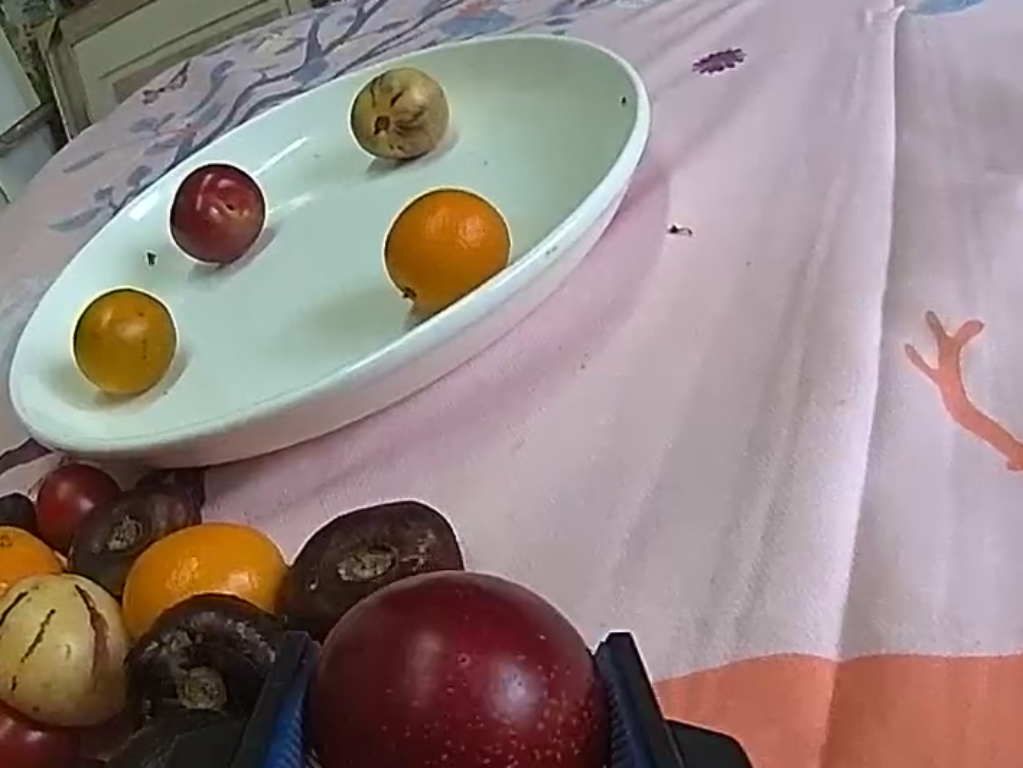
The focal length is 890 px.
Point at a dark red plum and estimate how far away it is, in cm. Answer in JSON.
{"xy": [458, 722], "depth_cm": 9.5}
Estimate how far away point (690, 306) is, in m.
0.244
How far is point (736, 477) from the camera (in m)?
0.191
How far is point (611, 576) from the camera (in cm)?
18.5
